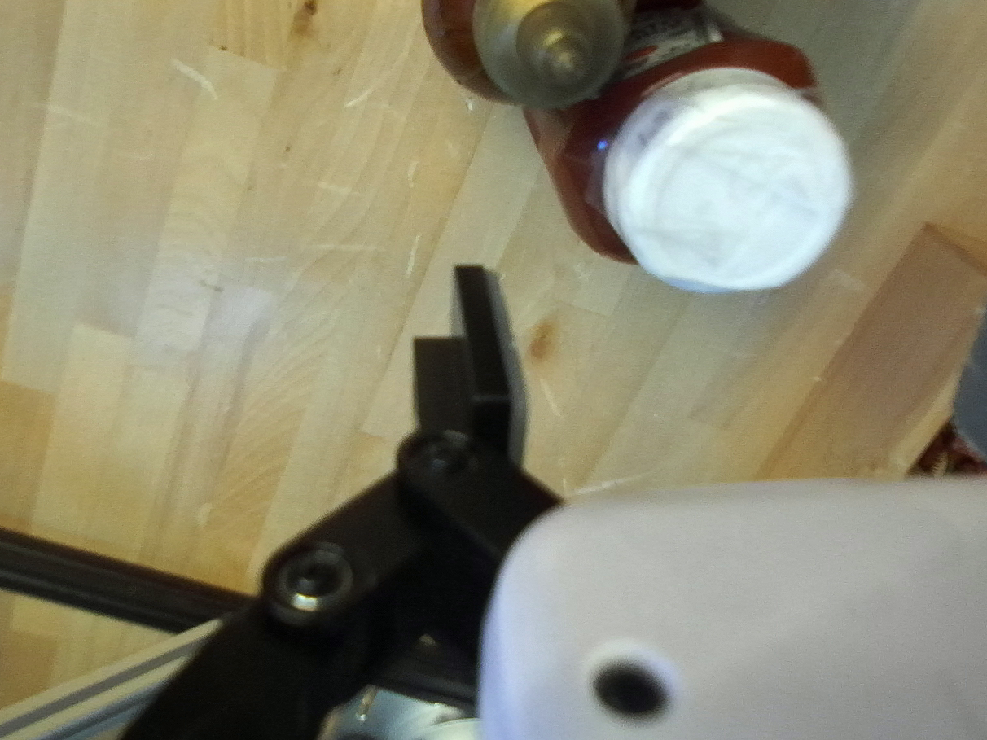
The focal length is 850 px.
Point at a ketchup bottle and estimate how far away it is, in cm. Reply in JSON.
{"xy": [698, 158], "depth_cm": 19.2}
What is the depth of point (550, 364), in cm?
39.1
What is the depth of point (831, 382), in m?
0.385
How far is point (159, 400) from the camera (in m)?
0.407
